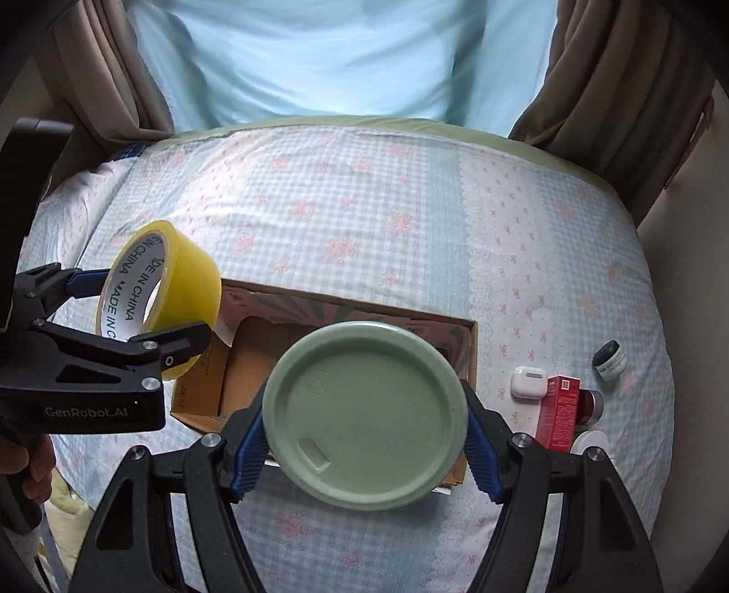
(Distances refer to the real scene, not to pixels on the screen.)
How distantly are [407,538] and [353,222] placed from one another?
1.560 ft

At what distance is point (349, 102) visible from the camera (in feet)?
2.402

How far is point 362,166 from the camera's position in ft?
1.600

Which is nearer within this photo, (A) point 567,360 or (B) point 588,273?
(A) point 567,360

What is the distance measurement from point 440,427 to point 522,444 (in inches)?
1.08

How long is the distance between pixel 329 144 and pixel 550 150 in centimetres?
58.1

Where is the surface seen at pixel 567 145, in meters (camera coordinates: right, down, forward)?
(0.535, -0.440, 0.493)

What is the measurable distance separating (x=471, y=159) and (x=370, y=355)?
0.569 metres

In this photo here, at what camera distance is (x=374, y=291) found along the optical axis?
39.5cm

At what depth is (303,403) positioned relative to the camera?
88mm

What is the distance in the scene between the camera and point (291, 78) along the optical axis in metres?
0.650

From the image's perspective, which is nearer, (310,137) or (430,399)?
(430,399)

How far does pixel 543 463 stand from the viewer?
0.057 meters

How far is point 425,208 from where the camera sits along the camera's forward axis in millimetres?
448

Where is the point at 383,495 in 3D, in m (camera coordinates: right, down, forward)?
(0.006, 0.060, 0.078)

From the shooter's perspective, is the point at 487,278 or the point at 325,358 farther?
the point at 487,278

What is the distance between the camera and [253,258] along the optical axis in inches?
16.73

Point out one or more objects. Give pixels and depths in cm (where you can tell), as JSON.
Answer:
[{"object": "checked floral sheet", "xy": [365, 205], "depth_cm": 45.4}, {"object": "round green-lidded jar", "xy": [365, 411], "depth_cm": 8.6}, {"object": "box", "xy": [255, 365], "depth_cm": 35.8}, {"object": "red carton", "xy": [559, 413], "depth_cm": 28.4}, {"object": "small dark-capped jar", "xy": [609, 361]}, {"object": "white earbud case", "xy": [527, 382], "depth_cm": 32.3}]
